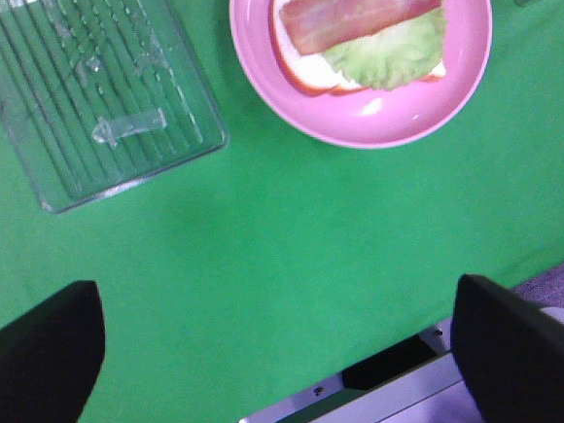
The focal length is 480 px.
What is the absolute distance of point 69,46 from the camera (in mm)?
361

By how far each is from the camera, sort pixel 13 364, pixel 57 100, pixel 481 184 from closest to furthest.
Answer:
pixel 13 364, pixel 57 100, pixel 481 184

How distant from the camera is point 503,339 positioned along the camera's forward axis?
101 millimetres

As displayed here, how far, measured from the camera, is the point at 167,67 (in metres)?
0.374

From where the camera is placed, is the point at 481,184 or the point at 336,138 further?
the point at 481,184

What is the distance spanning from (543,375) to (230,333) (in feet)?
1.051

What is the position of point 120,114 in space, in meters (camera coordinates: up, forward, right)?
(0.075, 0.368, -0.125)

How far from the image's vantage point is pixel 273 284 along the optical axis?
394 mm

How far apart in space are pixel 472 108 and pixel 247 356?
0.930 feet

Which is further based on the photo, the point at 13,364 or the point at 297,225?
the point at 297,225

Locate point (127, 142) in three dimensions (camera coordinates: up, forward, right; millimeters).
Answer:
(54, 370, -120)

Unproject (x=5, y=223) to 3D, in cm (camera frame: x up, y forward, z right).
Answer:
(-0.8, 35.9, -20.6)

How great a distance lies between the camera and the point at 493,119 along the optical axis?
0.422 meters

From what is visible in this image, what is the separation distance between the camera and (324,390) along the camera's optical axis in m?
0.411

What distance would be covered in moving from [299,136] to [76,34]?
18.9cm

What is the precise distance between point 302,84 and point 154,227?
0.161 metres

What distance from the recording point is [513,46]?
16.69 inches

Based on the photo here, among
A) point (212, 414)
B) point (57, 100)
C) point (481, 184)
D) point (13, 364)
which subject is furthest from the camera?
point (481, 184)

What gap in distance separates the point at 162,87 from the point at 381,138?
0.585 feet

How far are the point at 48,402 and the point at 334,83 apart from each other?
321 millimetres

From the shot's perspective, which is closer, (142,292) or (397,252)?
(142,292)

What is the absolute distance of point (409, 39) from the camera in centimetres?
38.0

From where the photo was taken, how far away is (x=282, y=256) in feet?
1.293
